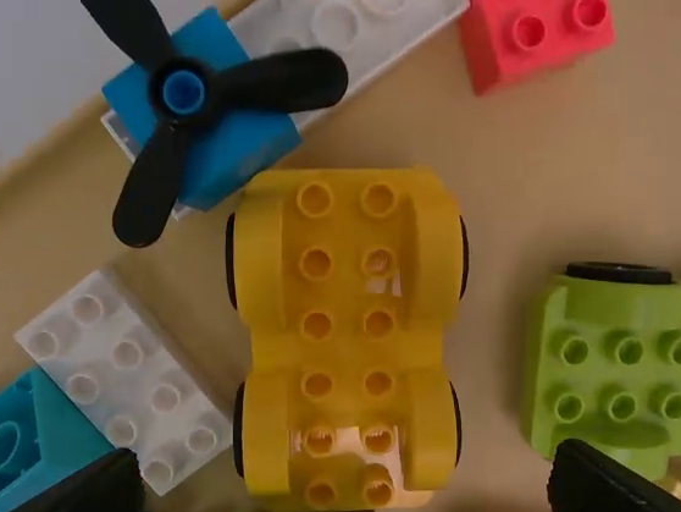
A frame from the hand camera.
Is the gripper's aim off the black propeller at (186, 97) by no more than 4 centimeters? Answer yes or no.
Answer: No
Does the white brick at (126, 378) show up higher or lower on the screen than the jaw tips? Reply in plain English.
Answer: The white brick at (126, 378) is higher in the picture.
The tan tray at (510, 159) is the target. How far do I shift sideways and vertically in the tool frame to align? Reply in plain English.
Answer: Aligning the claw with the tan tray at (510, 159) in the end effector's frame takes 5.1 centimeters to the right and 4.6 centimeters up.
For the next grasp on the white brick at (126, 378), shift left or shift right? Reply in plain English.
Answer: Left for the white brick at (126, 378).
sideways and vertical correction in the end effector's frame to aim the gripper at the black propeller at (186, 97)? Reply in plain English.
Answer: Move 3.5 centimeters to the left and 6.6 centimeters up.
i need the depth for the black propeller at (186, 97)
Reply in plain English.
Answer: That's 10.4 centimeters.
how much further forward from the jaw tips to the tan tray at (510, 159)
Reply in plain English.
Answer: 8.3 centimeters in the pointing direction.
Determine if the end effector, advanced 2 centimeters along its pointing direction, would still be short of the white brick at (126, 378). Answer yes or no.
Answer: Yes
